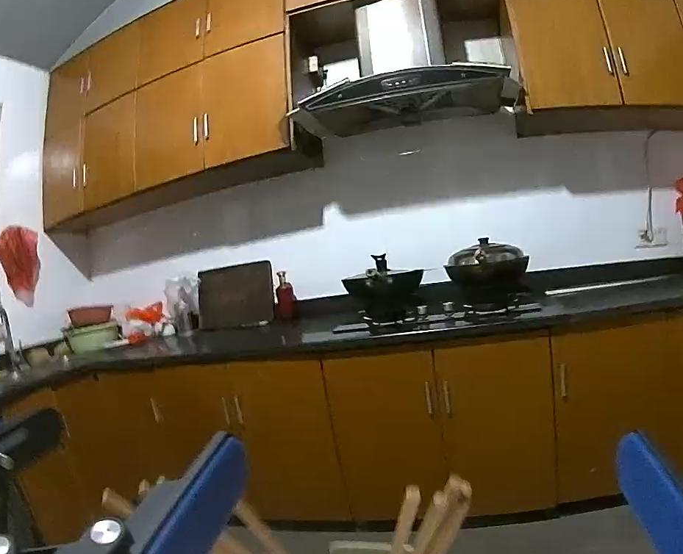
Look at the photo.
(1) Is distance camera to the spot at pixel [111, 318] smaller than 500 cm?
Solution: Yep
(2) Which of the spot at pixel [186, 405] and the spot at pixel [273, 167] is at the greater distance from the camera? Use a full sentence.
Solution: Of the spot at pixel [186, 405] and the spot at pixel [273, 167], the one farther from the camera is the spot at pixel [273, 167].
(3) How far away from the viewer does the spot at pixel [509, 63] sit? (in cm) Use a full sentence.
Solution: From the lens, the spot at pixel [509, 63] is about 168 cm away.
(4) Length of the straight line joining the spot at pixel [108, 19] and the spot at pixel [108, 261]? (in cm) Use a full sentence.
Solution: The real-world distance between the spot at pixel [108, 19] and the spot at pixel [108, 261] is approximately 144 cm.
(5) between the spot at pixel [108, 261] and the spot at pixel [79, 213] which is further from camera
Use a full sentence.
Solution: Seen from the camera, of the spot at pixel [108, 261] and the spot at pixel [79, 213] the further one is the spot at pixel [108, 261].
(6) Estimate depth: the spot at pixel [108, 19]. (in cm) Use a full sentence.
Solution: Looking through the camera, the spot at pixel [108, 19] is about 207 cm away.
